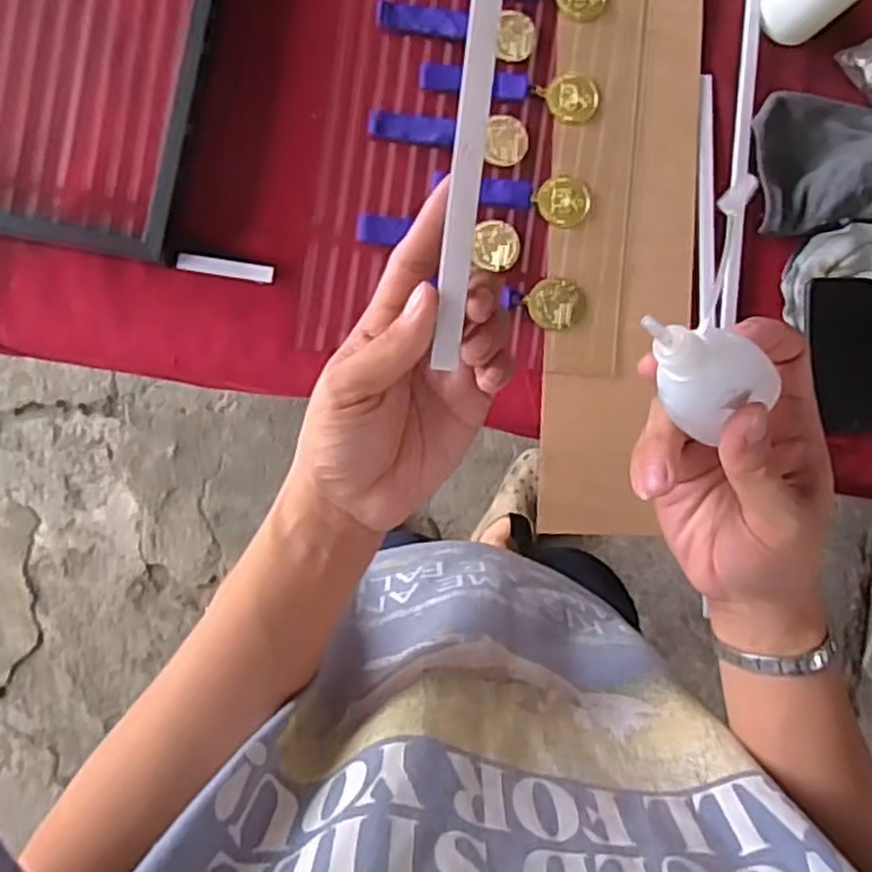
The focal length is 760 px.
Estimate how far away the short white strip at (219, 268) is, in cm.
67.7
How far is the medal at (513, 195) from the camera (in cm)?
72.0
